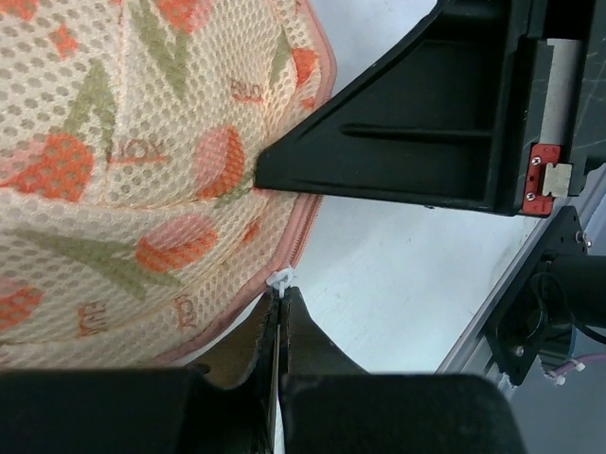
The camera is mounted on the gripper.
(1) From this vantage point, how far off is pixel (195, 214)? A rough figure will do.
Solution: Approx. 11 cm.
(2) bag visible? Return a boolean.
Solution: True
